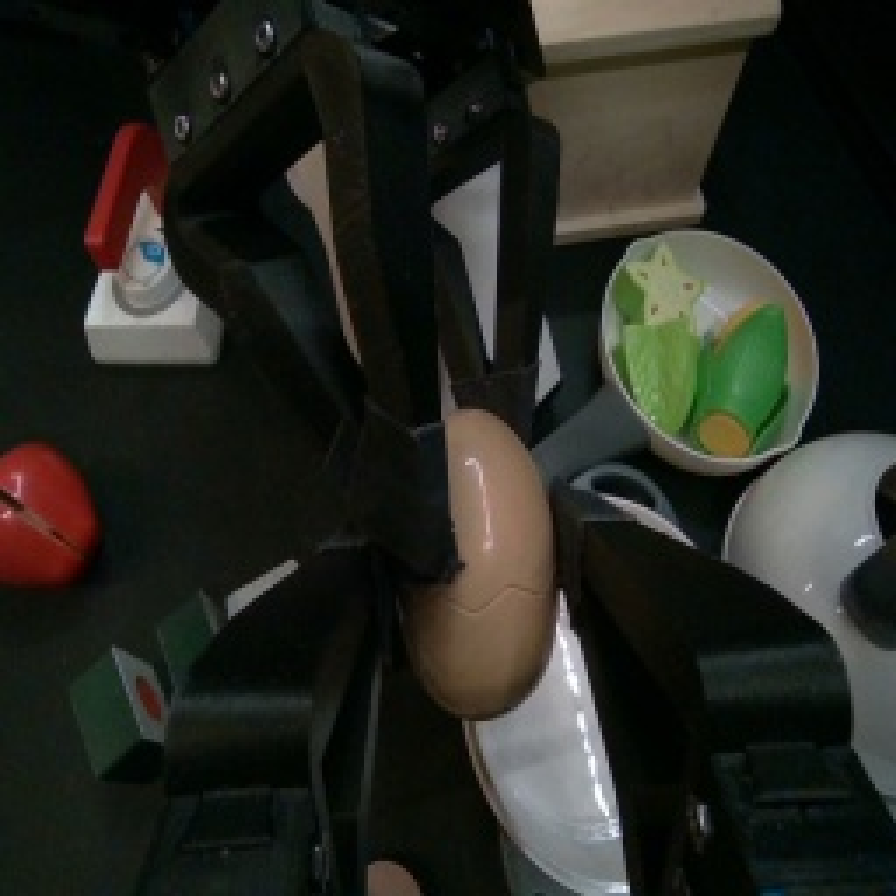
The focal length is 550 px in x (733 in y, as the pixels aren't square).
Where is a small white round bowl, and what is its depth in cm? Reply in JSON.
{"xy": [736, 274], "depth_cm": 31.6}
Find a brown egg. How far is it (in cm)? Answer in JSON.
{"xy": [481, 642], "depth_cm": 11.0}
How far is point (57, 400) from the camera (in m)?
0.324
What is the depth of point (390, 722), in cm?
25.9
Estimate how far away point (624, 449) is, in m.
0.282
